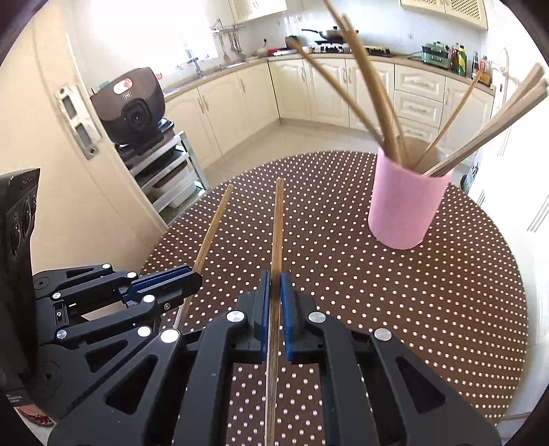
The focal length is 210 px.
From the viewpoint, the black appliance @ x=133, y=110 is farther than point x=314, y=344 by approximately 48 cm.
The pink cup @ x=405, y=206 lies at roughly 17 cm from the camera.
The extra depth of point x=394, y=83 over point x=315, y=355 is 105 cm.
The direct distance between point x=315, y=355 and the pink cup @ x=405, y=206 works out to 16 cm.
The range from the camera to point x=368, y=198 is 28 cm.
